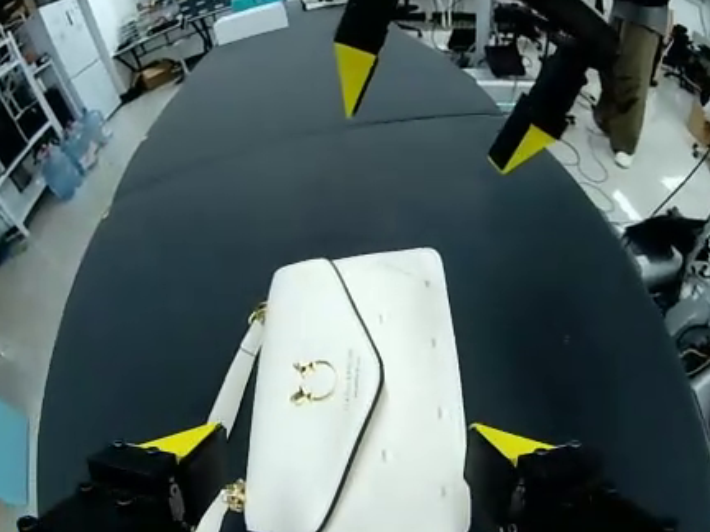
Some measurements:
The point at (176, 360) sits 0.289 m from the camera.
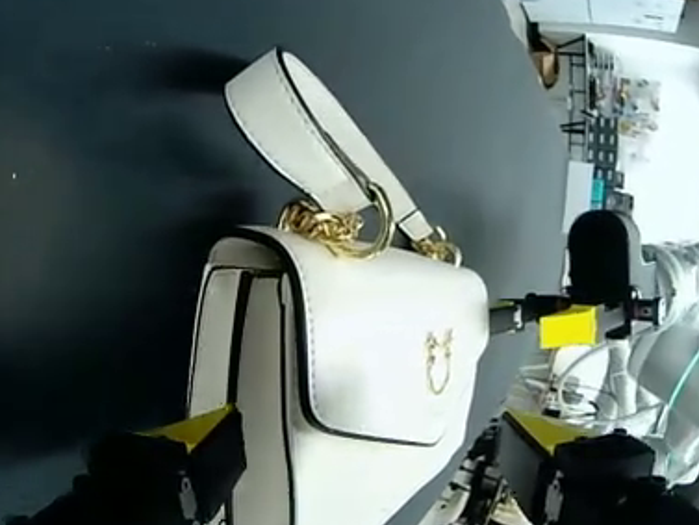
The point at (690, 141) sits 3.702 m from the camera.
